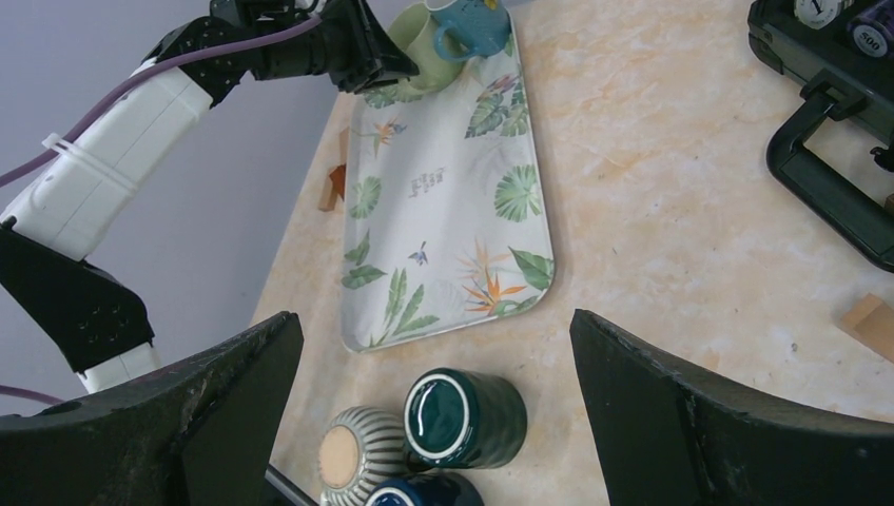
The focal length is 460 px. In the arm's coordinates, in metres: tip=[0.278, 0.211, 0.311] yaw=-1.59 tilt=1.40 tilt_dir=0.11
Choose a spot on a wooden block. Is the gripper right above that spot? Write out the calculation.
Wooden block: at (867, 322)
Going straight down, the gripper lands at: (658, 423)
Error right in the image ~ 0.145 m
Error up in the image ~ 0.047 m
Image right, in the arm's axes = (cos(yaw), sin(yaw)) = (cos(-1.59), sin(-1.59)) = (-0.019, -1.000)
Image up, in the arm's axes = (-sin(yaw), cos(yaw)) = (1.000, -0.019)
Move = error right * image right + error up * image up = 0.145 * (-0.019, -1.000) + 0.047 * (1.000, -0.019) = (0.044, -0.146) m
Target = tip + move = (0.278, 0.211) + (0.044, -0.146) = (0.322, 0.065) m
Distance to move = sqrt(0.044**2 + (-0.146)**2) = 0.152 m
Lined up (within 0.02 m)? 0.152 >= 0.02, so no
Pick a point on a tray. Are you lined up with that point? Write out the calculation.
Tray: at (448, 269)
Going straight down, the gripper lands at: (658, 423)
Error right in the image ~ -0.196 m
Error up in the image ~ 0.187 m
Image right, in the arm's axes = (cos(yaw), sin(yaw)) = (cos(-1.59), sin(-1.59)) = (-0.019, -1.000)
Image up, in the arm's axes = (-sin(yaw), cos(yaw)) = (1.000, -0.019)
Move = error right * image right + error up * image up = -0.196 * (-0.019, -1.000) + 0.187 * (1.000, -0.019) = (0.191, 0.192) m
Target = tip + move = (0.278, 0.211) + (0.191, 0.192) = (0.469, 0.403) m
Distance to move = sqrt(0.191**2 + 0.192**2) = 0.271 m
Lined up (within 0.02 m)? 0.271 >= 0.02, so no
